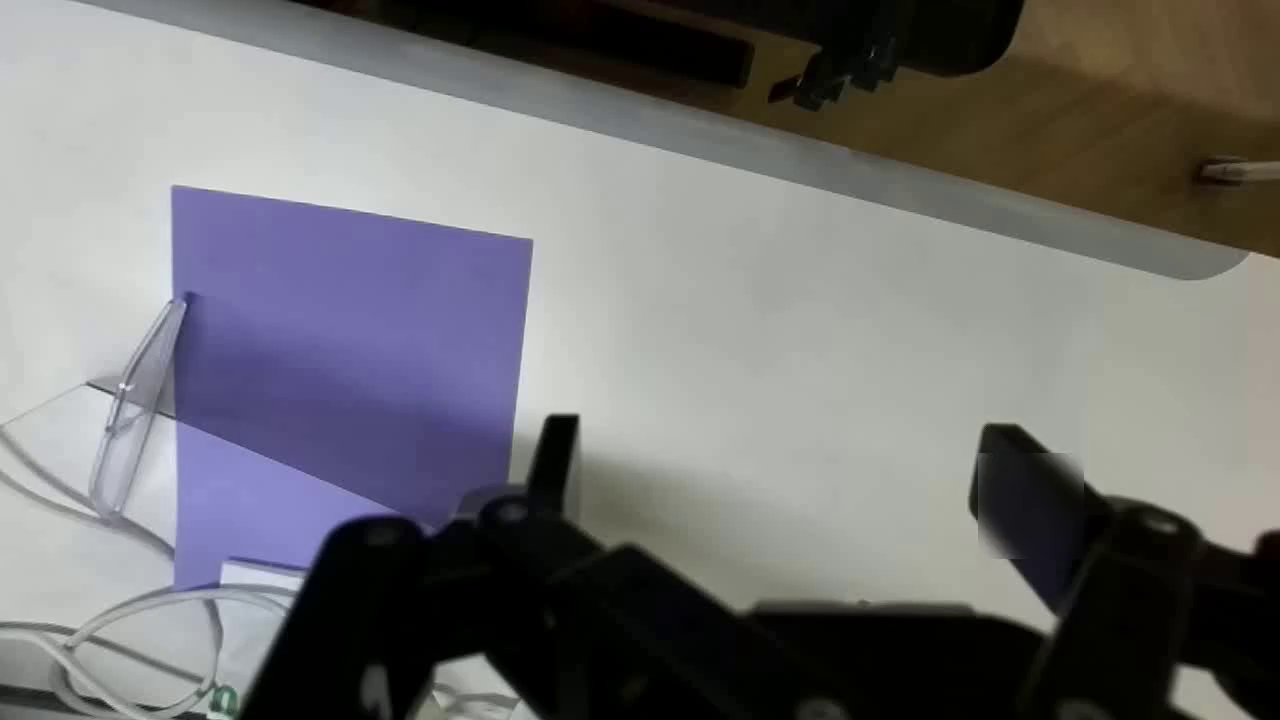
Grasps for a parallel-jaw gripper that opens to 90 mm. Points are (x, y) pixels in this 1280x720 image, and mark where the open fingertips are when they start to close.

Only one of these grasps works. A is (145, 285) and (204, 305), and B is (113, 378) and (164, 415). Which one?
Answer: B

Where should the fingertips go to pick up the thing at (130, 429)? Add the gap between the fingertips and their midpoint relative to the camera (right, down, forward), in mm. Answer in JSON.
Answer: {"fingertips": [[106, 397], [175, 391]], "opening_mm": 50, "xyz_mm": [-374, 23, 546]}

